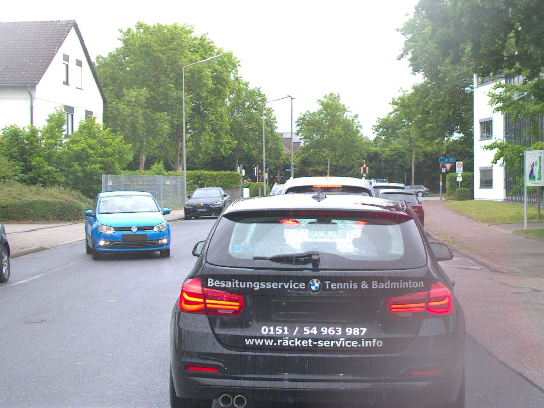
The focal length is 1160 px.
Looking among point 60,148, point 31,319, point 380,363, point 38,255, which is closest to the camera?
point 380,363

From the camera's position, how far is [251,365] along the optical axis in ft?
20.5

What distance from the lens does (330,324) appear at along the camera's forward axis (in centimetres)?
630

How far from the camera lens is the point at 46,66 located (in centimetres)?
5783

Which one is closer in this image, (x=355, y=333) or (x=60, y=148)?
(x=355, y=333)

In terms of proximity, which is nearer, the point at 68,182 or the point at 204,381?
the point at 204,381

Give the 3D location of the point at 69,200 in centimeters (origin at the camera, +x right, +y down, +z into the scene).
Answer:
(-784, -12, 4527)

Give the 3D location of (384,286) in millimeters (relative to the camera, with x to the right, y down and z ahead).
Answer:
(599, 438, 6188)

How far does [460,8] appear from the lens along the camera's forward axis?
27297 millimetres

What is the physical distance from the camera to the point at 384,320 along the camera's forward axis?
6252 millimetres

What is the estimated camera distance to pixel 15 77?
57055mm

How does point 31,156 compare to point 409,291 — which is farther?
point 31,156

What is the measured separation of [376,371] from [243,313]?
0.77 meters

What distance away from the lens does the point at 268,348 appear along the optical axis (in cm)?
626

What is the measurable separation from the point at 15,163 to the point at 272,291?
4537 cm

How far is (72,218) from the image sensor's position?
45387 millimetres

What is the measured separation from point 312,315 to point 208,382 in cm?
66

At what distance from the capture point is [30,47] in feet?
197

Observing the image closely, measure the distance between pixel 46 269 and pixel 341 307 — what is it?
55.9ft

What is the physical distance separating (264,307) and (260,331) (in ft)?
0.45

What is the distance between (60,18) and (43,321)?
5037cm

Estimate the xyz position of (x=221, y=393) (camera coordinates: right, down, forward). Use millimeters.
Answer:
(-268, 1000, 6190)

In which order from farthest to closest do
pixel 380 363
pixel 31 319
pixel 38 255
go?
1. pixel 38 255
2. pixel 31 319
3. pixel 380 363
